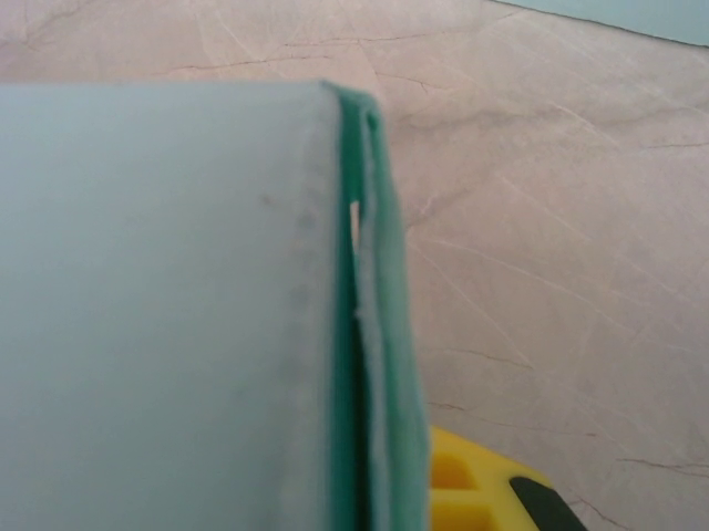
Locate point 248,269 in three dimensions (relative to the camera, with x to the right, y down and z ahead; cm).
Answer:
(-3.0, 0.1, 13.1)

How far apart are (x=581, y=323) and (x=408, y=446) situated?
0.269 ft

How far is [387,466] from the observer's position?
67mm

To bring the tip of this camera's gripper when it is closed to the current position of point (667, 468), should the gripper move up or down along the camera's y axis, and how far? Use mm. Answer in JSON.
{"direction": "down", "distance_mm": 19}

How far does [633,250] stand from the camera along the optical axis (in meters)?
0.132

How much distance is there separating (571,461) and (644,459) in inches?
0.75

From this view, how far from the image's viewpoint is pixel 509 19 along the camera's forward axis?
161mm

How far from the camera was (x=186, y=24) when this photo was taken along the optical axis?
0.593ft

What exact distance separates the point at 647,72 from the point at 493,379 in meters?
0.119

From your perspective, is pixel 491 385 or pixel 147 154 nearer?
pixel 491 385

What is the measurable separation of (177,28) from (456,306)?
0.529 feet

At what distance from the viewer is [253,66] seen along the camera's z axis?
0.171 metres

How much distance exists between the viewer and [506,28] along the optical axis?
0.526 ft

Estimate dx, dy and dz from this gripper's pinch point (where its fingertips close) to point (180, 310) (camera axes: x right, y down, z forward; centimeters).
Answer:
(-5.1, -2.2, 3.3)

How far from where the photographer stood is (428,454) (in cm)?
7.1

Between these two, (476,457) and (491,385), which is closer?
(476,457)

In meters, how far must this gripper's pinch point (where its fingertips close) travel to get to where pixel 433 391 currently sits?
0.042

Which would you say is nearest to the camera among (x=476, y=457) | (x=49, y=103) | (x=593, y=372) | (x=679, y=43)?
(x=476, y=457)

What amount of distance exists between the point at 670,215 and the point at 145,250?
6.44 inches

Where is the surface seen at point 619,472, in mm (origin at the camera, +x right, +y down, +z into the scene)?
(73, 56, 116)

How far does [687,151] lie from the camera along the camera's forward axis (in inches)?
5.46

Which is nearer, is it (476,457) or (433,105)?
(476,457)

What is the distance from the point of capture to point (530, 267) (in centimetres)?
13.5

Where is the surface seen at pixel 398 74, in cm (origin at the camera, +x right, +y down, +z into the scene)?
(1.8, -7.1, 16.1)

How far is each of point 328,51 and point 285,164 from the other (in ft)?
0.175

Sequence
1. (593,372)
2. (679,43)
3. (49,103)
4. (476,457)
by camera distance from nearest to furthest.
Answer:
(476,457) → (593,372) → (679,43) → (49,103)

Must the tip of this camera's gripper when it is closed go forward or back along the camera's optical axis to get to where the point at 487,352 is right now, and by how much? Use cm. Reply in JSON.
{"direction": "forward", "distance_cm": 3.7}
